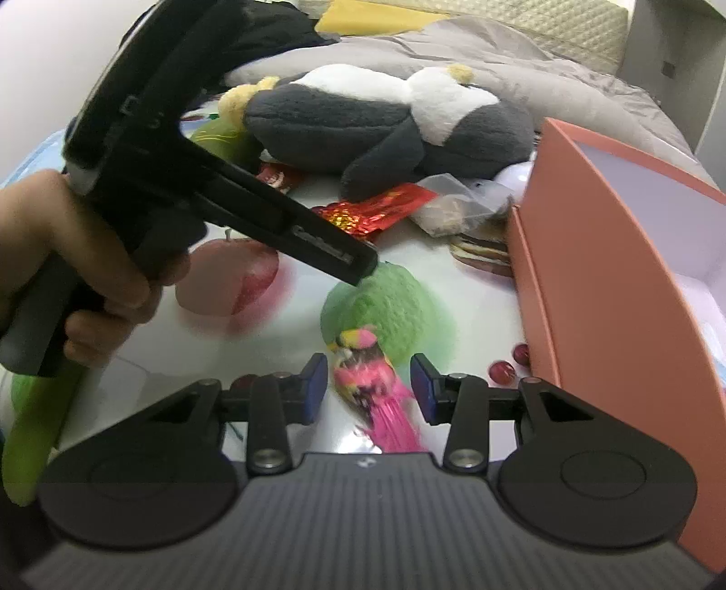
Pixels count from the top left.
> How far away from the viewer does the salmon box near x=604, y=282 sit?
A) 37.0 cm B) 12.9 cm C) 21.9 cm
B
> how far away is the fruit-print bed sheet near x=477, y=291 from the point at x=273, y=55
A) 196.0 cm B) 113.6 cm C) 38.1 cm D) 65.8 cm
D
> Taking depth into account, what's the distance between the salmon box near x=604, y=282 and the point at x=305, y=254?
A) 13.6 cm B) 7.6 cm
A
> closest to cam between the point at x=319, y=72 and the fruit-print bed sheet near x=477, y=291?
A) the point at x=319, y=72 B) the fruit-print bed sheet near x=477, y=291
B
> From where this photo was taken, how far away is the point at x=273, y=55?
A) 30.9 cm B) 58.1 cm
B
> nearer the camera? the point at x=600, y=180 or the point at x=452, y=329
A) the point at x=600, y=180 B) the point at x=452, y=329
A
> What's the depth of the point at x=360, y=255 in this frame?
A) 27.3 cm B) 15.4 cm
B
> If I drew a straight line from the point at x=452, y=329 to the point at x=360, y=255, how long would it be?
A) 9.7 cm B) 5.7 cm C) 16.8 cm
A
